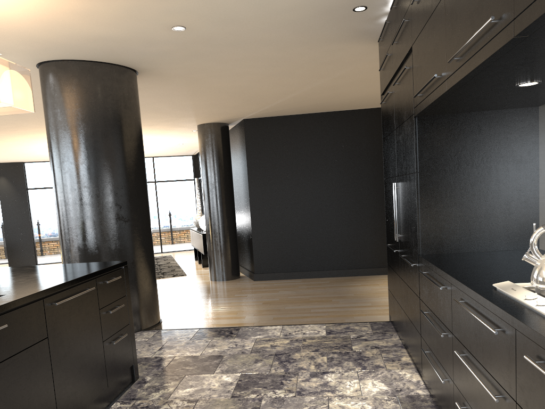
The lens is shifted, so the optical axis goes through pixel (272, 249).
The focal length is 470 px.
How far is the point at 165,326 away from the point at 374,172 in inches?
167

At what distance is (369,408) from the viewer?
2.66 meters

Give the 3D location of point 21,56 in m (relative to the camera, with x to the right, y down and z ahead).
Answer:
(-2.09, -1.61, 3.91)

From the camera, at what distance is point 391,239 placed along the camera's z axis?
3937 millimetres

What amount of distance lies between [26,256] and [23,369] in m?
11.7

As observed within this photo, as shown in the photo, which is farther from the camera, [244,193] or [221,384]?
[244,193]

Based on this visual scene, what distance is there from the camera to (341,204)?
7807 mm

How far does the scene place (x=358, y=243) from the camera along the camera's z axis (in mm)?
7855

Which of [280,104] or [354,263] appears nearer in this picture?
[280,104]

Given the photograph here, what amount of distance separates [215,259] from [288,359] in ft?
16.2

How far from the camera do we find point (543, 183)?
105 inches

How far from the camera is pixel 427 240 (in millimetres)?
2824

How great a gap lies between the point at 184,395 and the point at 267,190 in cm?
529

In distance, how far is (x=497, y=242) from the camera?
2.78 metres

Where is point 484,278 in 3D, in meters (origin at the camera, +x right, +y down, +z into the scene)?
(0.92, 0.12, 2.04)

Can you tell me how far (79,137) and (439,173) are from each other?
3.10 meters

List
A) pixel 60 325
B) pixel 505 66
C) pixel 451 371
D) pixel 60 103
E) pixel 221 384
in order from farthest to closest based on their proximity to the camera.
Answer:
pixel 60 103 > pixel 221 384 > pixel 60 325 > pixel 451 371 > pixel 505 66

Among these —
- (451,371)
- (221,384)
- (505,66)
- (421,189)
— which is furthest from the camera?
(221,384)

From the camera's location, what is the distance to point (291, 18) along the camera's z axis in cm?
349

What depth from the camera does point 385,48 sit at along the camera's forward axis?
369cm

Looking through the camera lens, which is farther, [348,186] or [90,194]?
[348,186]

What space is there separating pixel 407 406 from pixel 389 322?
5.53ft

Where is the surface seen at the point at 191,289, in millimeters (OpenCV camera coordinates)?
(-1328, 661, 7686)
